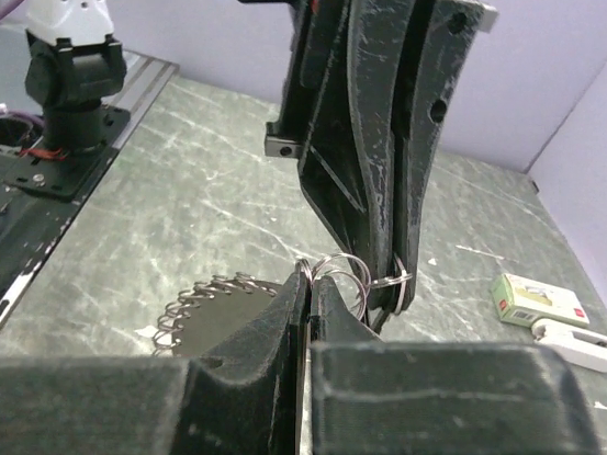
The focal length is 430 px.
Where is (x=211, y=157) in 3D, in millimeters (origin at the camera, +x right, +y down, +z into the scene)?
(-129, -99, 618)

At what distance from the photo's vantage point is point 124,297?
1.383 feet

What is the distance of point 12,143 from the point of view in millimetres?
541

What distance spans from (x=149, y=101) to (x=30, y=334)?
1.367ft

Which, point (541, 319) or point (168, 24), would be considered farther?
point (168, 24)

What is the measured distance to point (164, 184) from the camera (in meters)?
0.551

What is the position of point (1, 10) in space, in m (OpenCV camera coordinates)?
(-0.286, -0.207, 0.425)

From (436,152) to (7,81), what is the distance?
69.8 centimetres

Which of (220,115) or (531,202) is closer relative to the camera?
(220,115)

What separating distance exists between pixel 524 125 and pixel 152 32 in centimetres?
70.7

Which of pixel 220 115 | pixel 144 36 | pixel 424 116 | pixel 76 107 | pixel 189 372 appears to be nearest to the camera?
pixel 189 372

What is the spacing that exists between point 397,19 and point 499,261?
1.797 ft

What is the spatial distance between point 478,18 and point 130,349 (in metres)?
0.366

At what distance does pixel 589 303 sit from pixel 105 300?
636mm

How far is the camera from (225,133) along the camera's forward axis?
0.672 m

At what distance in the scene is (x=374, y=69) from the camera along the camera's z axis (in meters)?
0.159

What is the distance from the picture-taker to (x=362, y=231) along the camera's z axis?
178mm

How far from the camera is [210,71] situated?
784 millimetres

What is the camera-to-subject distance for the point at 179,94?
0.719m

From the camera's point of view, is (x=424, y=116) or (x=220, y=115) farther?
(x=220, y=115)

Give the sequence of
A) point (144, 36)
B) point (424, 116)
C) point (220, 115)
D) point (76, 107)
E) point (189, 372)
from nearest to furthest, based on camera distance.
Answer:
point (189, 372) → point (424, 116) → point (76, 107) → point (220, 115) → point (144, 36)

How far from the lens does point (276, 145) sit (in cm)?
21.3

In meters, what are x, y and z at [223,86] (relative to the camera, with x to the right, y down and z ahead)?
(-0.146, -0.259, 0.799)
